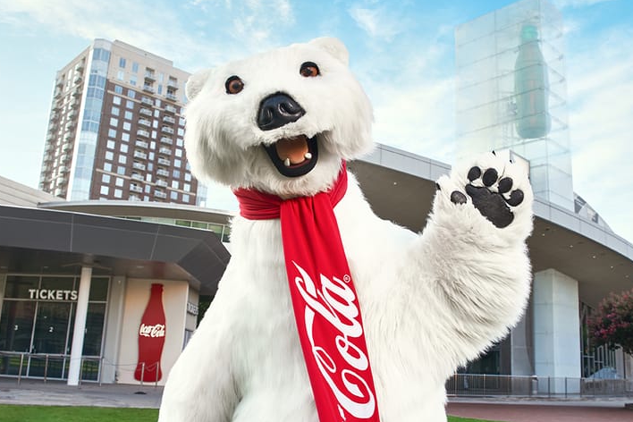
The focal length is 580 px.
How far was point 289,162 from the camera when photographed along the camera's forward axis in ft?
5.04

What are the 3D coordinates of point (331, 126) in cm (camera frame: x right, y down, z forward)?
(4, -22, 150)

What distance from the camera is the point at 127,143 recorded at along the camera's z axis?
227ft

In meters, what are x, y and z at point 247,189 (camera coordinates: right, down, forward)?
(-0.20, -0.06, 1.68)

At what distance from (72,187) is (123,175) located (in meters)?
5.65

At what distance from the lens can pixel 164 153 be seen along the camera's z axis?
2868 inches

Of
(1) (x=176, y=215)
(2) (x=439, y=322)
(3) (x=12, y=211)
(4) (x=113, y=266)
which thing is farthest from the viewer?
(1) (x=176, y=215)

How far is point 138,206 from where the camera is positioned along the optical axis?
2851cm

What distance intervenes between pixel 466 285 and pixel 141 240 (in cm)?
1397

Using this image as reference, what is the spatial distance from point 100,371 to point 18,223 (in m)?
6.13

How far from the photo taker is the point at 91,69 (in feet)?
221

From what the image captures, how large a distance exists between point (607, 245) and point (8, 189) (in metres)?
41.4

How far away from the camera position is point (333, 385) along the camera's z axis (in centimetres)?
141

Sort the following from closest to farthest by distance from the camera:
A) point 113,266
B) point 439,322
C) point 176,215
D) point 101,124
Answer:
point 439,322, point 113,266, point 176,215, point 101,124

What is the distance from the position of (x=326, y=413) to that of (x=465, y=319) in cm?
43

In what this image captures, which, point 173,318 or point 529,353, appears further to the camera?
point 529,353

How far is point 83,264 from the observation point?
53.9ft

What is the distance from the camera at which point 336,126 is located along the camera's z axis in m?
1.52

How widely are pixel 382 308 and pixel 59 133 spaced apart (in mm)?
77907

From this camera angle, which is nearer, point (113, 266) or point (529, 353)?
point (113, 266)

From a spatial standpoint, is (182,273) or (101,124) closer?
(182,273)

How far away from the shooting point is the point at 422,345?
1.49 m

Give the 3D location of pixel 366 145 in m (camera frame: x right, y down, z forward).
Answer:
(0.14, -0.19, 1.64)
